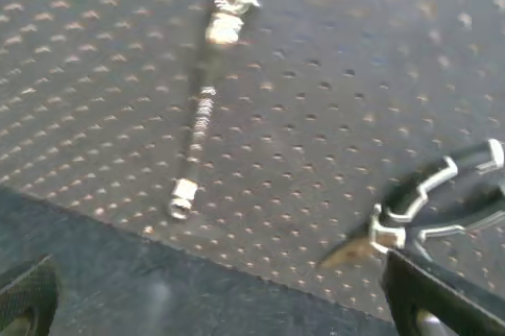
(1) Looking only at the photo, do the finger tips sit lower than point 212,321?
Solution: no
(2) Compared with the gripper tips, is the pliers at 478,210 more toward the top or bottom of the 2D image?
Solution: top
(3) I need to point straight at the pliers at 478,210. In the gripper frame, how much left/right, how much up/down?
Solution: right: 17.9 centimetres; down: 7.0 centimetres
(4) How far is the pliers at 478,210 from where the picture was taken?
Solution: ~23.7 centimetres
